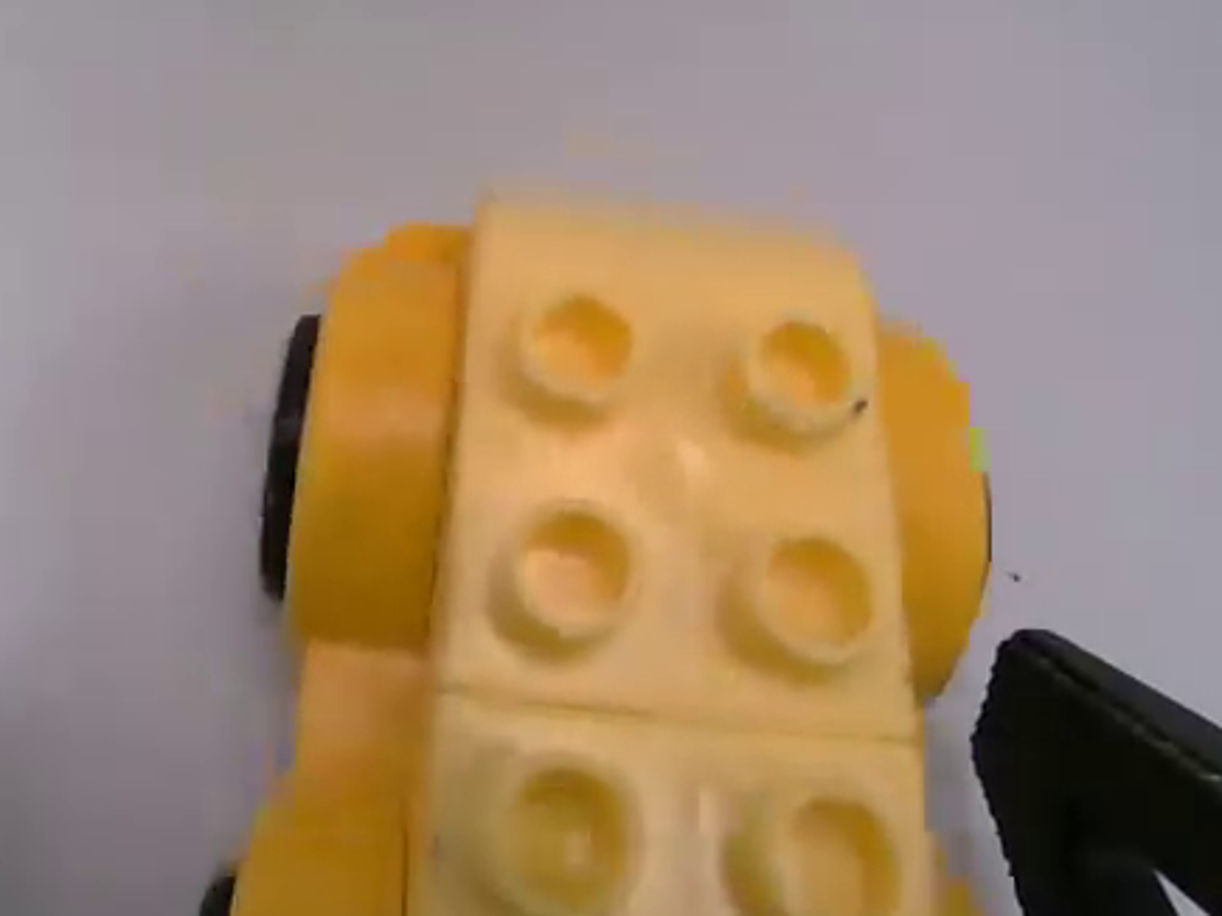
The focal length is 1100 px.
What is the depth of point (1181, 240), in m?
0.141
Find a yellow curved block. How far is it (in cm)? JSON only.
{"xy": [369, 490], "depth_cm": 8.3}
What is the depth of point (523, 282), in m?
0.084
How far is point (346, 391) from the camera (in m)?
0.084
